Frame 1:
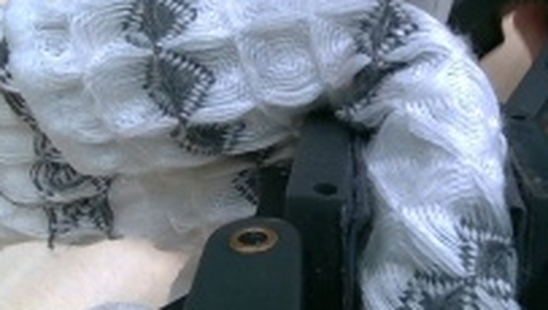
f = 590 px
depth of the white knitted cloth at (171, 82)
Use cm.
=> 10.2
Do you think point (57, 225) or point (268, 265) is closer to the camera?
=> point (268, 265)
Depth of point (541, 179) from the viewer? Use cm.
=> 7.8
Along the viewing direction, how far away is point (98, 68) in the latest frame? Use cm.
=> 10.3
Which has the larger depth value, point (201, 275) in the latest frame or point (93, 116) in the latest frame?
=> point (93, 116) in the latest frame
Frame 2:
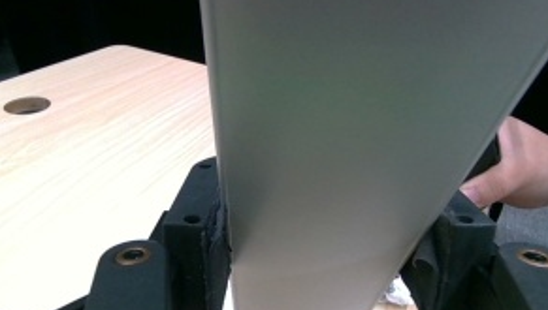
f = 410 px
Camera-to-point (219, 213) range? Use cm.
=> 8.4
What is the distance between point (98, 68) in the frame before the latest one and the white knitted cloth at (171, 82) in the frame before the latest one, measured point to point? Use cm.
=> 1.2
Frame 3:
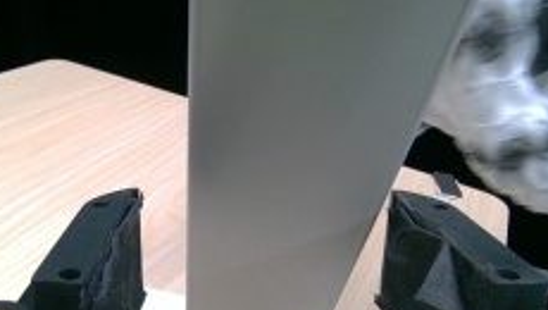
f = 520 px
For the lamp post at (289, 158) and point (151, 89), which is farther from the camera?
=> point (151, 89)
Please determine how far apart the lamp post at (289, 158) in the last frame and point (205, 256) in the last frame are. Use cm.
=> 4.5
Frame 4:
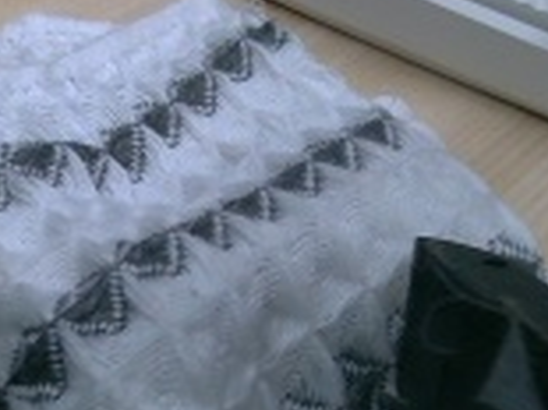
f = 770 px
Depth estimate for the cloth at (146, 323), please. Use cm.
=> 9.0
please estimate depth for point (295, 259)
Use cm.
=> 10.3
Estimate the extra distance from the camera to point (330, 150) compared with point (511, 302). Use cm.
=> 3.3
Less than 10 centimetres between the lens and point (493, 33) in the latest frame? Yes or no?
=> No.
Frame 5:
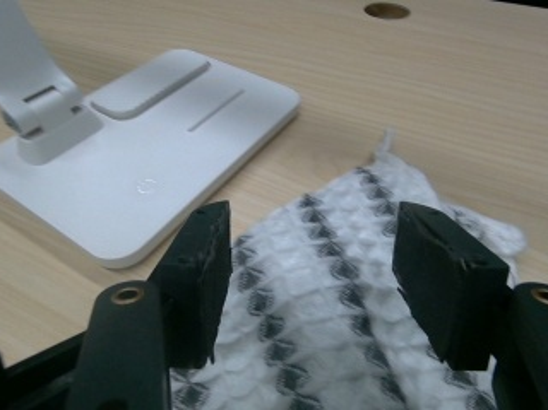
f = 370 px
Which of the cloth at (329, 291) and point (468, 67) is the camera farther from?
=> point (468, 67)
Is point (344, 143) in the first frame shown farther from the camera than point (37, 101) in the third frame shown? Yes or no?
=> No.
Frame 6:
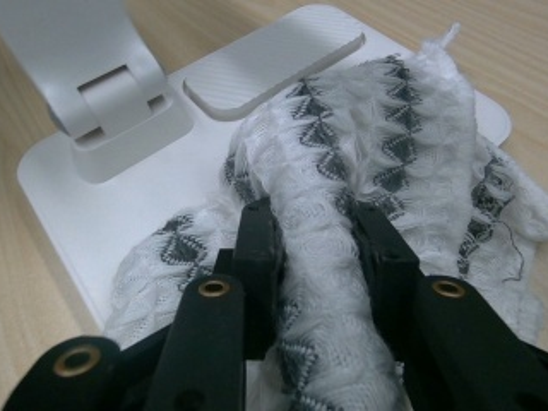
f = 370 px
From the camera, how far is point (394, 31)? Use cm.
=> 21.0
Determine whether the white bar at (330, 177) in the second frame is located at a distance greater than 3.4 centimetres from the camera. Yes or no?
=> Yes.
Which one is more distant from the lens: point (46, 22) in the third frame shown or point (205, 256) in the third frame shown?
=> point (46, 22) in the third frame shown
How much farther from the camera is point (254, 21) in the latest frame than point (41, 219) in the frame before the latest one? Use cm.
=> 4.1
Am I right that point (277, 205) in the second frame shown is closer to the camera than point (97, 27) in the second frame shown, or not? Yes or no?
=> Yes.
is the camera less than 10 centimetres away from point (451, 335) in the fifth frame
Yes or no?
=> Yes.
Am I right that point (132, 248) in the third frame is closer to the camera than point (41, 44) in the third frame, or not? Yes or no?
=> Yes.
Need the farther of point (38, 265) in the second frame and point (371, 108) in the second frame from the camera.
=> point (38, 265) in the second frame
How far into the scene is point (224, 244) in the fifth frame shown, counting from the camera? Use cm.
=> 9.0
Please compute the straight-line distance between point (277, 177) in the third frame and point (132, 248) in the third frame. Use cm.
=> 3.0
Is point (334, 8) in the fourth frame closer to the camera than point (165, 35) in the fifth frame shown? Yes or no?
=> Yes.
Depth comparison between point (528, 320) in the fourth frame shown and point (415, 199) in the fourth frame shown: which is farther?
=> point (415, 199) in the fourth frame shown
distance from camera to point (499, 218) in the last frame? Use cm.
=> 10.4
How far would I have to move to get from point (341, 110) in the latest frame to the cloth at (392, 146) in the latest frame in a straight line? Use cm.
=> 1.7
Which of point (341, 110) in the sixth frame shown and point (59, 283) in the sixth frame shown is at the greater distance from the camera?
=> point (59, 283) in the sixth frame shown
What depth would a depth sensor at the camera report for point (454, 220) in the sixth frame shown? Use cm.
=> 9.7
